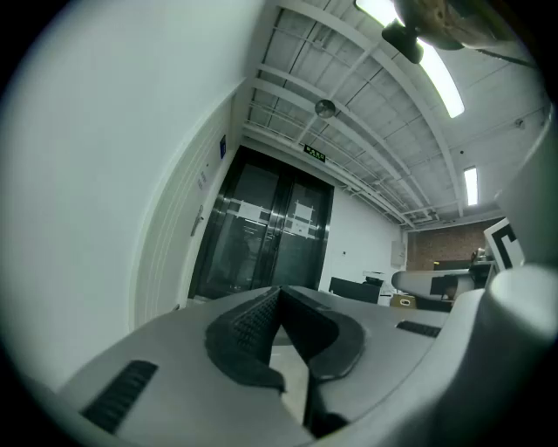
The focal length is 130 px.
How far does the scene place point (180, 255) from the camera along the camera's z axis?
1014 mm

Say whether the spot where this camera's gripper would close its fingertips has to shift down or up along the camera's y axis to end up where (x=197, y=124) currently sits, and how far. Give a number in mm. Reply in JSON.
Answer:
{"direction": "up", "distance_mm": 578}

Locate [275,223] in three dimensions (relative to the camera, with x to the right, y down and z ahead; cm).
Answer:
(-3.1, -0.6, 196.5)

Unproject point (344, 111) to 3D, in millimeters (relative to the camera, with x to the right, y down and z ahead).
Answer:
(701, -1179, 1038)

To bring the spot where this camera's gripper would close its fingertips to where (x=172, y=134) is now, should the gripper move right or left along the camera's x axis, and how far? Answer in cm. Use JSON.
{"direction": "left", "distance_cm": 45.4}

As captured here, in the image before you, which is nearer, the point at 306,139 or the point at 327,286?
the point at 306,139

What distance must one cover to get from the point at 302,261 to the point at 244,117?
2.22 metres

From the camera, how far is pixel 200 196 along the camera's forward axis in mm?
1147

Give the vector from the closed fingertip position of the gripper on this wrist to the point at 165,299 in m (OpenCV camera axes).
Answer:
(-0.897, 0.543, 0.648)

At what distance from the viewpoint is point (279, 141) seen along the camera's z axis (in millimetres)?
1617

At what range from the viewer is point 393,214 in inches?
98.35

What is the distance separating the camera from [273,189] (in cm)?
204.5

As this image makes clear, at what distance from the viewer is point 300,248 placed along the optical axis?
205.1 centimetres

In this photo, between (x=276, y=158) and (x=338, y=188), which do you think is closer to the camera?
(x=276, y=158)

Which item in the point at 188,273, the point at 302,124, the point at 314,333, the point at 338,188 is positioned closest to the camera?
the point at 314,333

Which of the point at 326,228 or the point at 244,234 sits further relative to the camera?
the point at 326,228

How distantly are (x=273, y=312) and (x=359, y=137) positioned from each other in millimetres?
1899

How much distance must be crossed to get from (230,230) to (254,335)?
1789 millimetres

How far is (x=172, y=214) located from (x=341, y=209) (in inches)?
96.78

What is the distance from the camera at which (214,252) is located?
161.9 centimetres

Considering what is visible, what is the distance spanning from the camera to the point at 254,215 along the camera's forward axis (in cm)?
188.1

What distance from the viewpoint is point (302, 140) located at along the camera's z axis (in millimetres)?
1727

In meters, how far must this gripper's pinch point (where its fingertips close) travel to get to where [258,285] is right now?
1.86

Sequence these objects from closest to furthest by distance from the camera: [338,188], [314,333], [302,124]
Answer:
[314,333]
[302,124]
[338,188]

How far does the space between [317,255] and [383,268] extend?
1.97m

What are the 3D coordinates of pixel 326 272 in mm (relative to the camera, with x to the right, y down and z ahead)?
(803, 818, 2022)

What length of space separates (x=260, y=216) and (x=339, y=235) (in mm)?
1428
